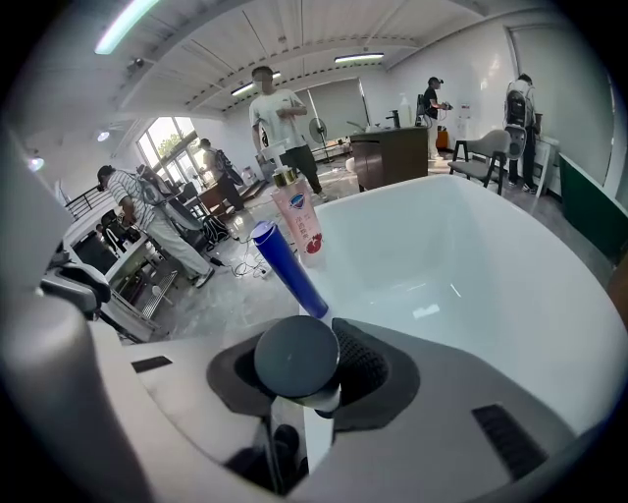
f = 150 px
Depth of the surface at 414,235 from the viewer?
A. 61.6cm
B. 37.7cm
A
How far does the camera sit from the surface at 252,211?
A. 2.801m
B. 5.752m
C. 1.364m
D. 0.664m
A
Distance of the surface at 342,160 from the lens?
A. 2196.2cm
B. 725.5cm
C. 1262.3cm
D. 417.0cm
D
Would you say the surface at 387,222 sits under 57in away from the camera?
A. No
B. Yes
B
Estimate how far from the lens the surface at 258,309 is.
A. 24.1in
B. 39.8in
B
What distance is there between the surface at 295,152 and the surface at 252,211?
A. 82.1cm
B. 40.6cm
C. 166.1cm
C
